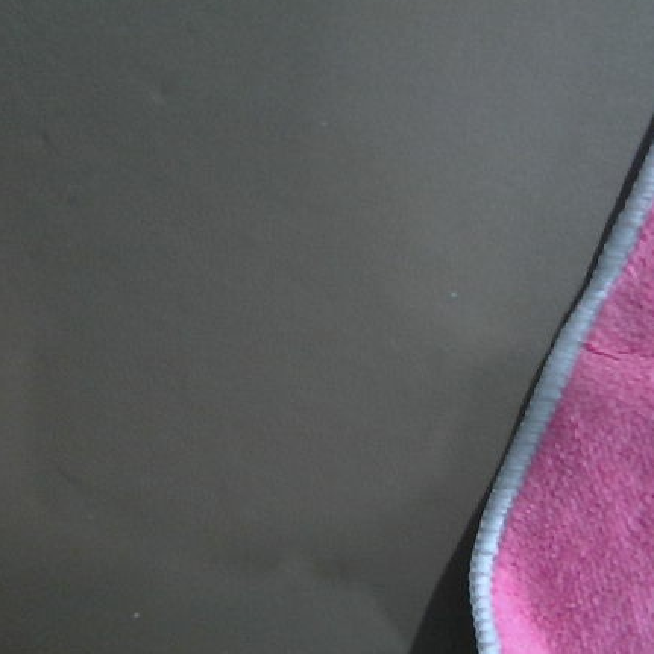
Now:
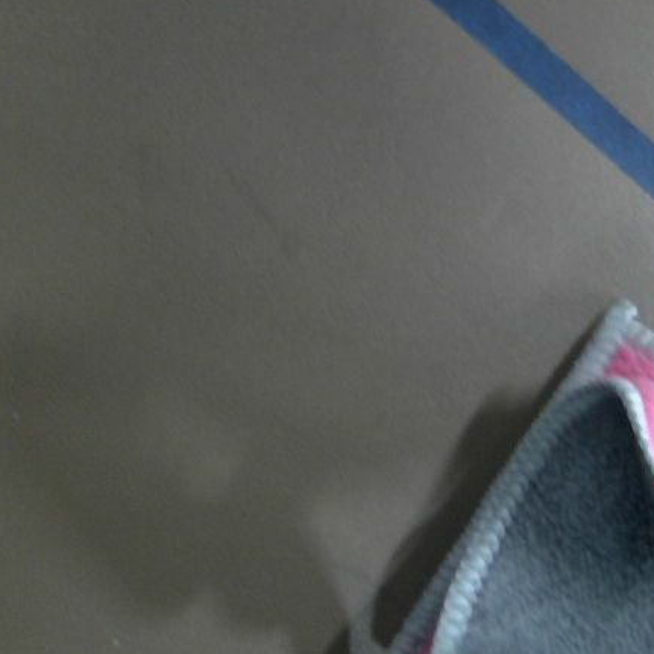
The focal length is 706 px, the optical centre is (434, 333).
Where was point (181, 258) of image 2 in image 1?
out of view
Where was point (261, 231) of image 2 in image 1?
out of view
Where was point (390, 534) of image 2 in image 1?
[622, 138]
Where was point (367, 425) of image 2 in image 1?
[574, 46]
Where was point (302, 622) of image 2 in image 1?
[567, 235]
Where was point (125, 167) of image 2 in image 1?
out of view
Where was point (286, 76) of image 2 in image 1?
out of view
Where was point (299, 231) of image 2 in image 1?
out of view
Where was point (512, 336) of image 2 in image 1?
out of view
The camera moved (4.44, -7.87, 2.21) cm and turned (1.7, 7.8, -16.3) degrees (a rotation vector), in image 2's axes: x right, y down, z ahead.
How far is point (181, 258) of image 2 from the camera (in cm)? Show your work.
Same point in image 1: out of view, so can't triangulate
Depth by eye ≈ 15.4 cm
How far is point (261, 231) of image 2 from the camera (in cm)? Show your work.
Same point in image 1: out of view, so can't triangulate
Depth by eye ≈ 15.7 cm
